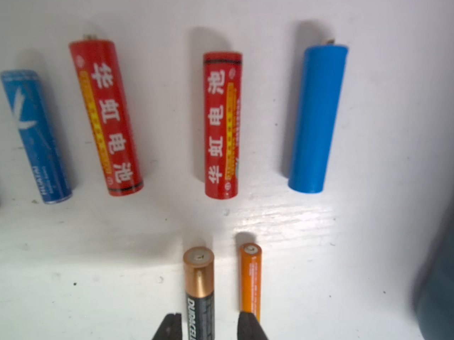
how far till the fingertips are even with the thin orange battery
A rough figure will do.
About 2 cm
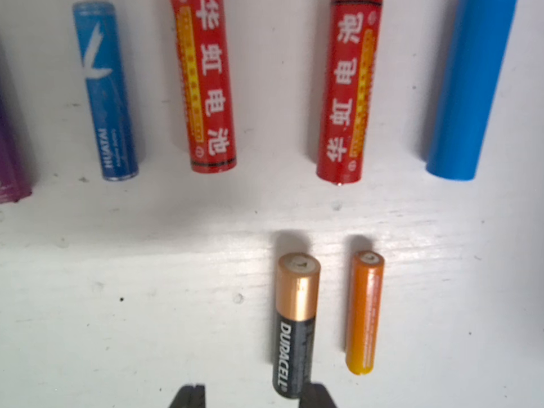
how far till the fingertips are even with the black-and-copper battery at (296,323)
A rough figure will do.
About 3 cm
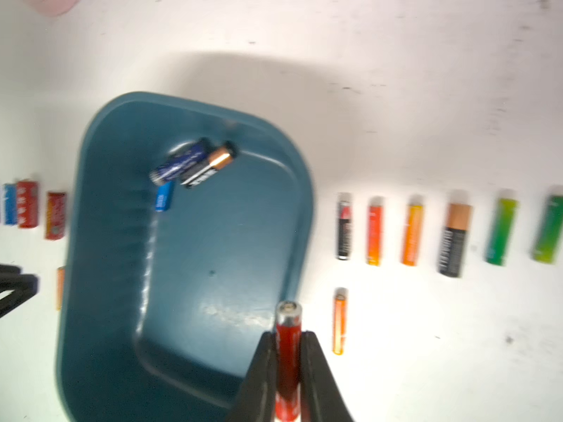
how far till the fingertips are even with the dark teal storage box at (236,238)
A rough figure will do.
About 11 cm
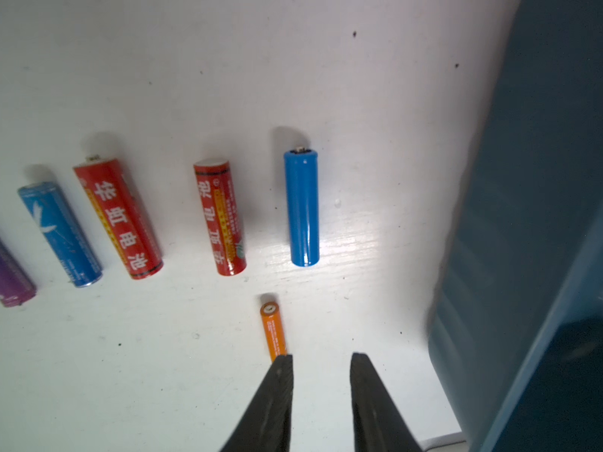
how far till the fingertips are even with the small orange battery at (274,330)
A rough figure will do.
About 3 cm
